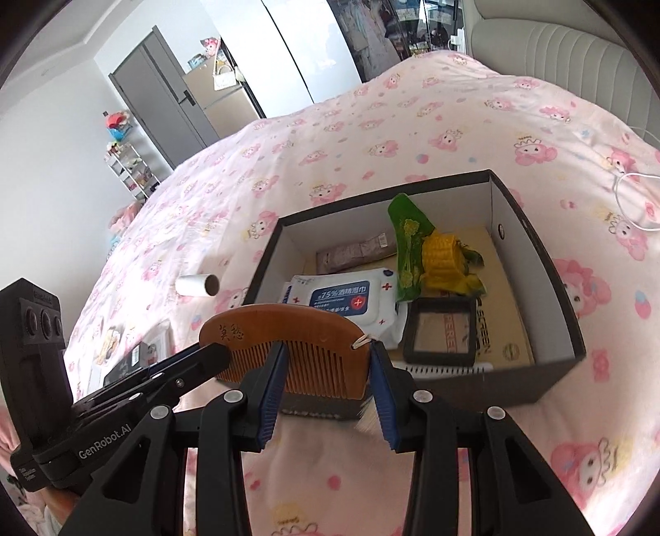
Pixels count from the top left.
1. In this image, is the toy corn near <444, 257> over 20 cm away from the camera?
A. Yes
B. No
A
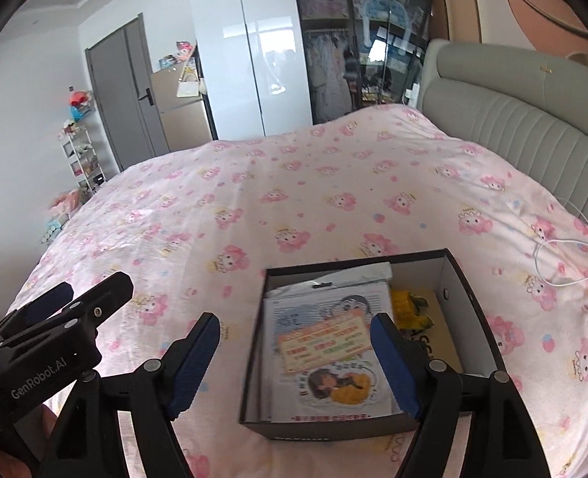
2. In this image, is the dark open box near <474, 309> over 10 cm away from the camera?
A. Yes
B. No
A
